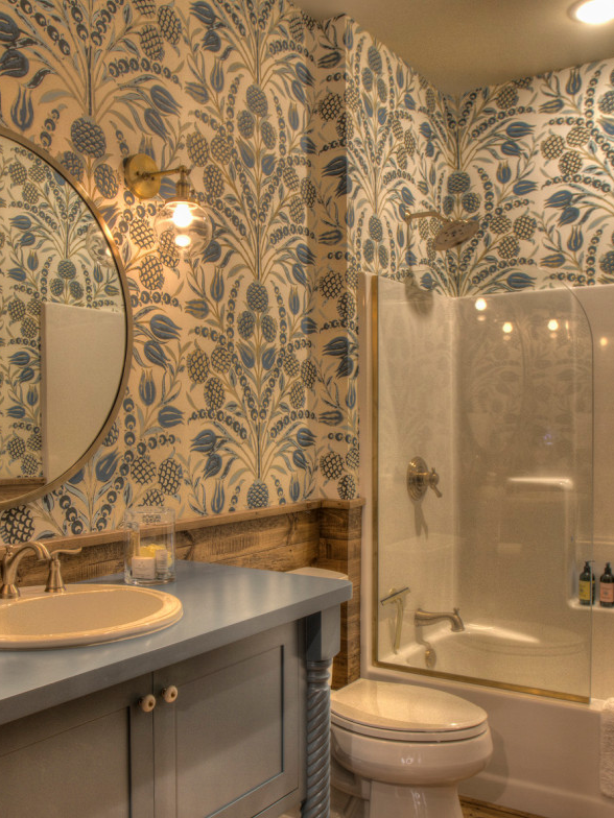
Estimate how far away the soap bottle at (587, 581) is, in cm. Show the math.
Edges: (586, 561), (586, 606)
True span ≈ 14.8 cm
Apparent span = 606 - 561 = 45 px
Focal length ≈ 800 px
Depth = focal length × true span / apparent span = 800 × 14.8 / 45 = 263.1 cm
